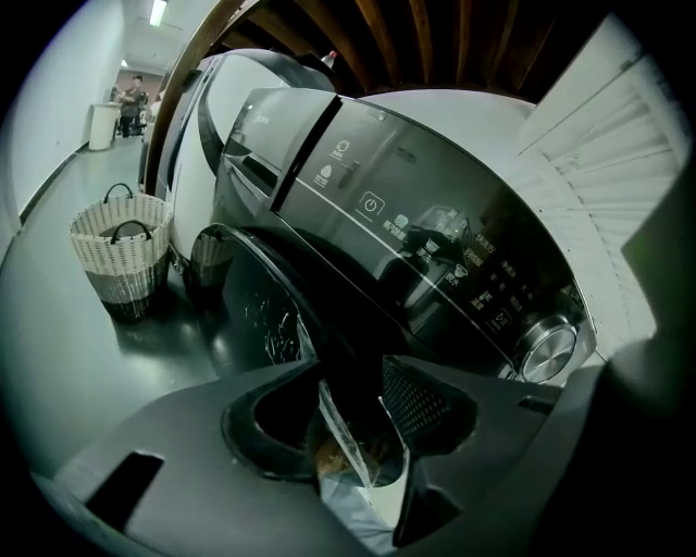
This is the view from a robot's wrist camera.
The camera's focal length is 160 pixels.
Which lies at the greater depth: the point at column 256, row 234 or the point at column 418, row 131? Tell me briefly. Answer: The point at column 256, row 234, I'd say.
How far is the point at column 256, row 234 located from the point at column 446, row 267? Tell me briefly. Answer: Around 0.20 metres, point to point.
In terms of depth, which comes first from the camera: the point at column 270, row 206 or the point at column 446, row 267? Tell me briefly. Answer: The point at column 446, row 267.
Checking: how far is the point at column 368, row 205 from my camera right now? Tell me briefly. Answer: Somewhere near 0.12 metres.
The point at column 487, row 215 — depth? Tell me briefly. Answer: Looks like 0.09 metres.
Depth of the point at column 399, row 133 from the viewer? Tell me briefly. Answer: Roughly 0.10 metres from the viewpoint.
